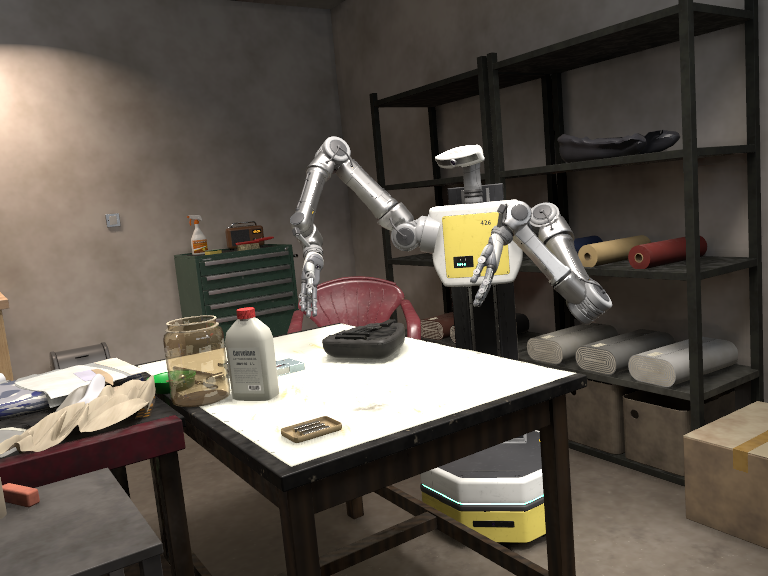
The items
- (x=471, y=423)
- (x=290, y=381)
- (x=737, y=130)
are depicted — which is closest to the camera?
(x=471, y=423)

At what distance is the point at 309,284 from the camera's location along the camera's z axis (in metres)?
2.031

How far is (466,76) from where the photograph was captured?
10.658 feet

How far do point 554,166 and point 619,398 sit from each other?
1.037m

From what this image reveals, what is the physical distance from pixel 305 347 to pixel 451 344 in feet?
5.320

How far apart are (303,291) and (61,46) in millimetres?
3080

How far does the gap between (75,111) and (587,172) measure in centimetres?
312.3

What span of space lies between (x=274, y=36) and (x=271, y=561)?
12.496ft

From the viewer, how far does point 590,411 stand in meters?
2.929

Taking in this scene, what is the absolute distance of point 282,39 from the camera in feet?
16.053

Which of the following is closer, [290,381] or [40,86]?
[290,381]

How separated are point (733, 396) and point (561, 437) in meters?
1.500

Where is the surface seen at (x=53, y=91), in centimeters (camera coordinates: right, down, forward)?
(-204.1, -121.3, 407.8)

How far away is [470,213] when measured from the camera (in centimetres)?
222.8

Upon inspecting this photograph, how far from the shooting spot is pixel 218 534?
2549mm

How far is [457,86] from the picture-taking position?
3481 millimetres

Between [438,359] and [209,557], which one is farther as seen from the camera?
[209,557]

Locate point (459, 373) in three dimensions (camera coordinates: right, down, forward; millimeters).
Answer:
(194, 220, 1698)

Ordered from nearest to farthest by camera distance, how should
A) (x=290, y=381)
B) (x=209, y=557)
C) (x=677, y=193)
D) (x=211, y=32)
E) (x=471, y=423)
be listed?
(x=471, y=423) → (x=290, y=381) → (x=209, y=557) → (x=677, y=193) → (x=211, y=32)

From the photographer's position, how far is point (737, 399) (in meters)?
2.854

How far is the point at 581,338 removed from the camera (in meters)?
3.116

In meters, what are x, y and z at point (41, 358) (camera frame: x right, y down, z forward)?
(-2.143, 0.441, 4.131)

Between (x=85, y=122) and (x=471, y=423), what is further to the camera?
(x=85, y=122)
